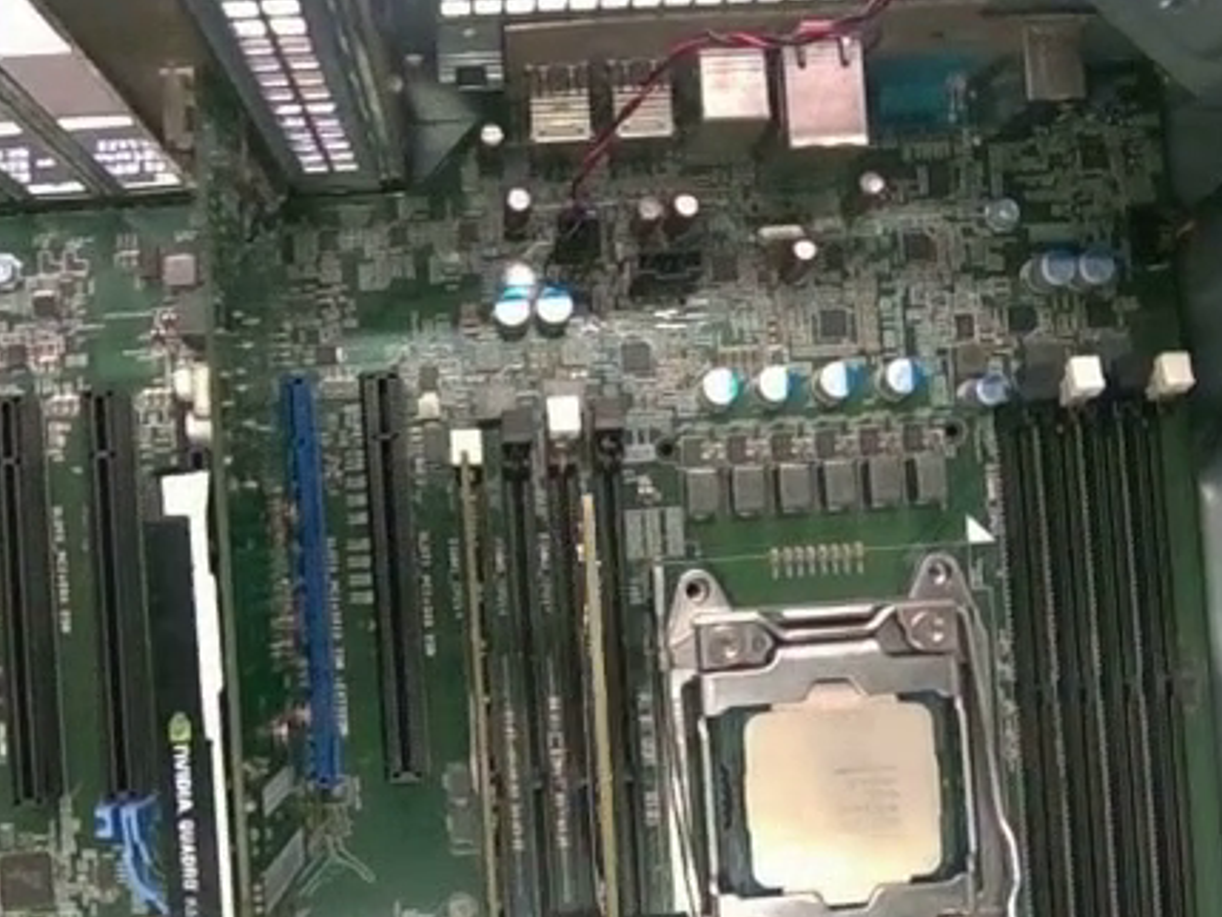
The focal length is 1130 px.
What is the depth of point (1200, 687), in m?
0.260
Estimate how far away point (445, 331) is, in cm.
25.7
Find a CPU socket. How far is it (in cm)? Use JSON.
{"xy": [830, 758], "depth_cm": 25.0}
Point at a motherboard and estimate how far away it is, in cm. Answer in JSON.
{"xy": [408, 616], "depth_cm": 25.2}
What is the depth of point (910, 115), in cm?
25.9
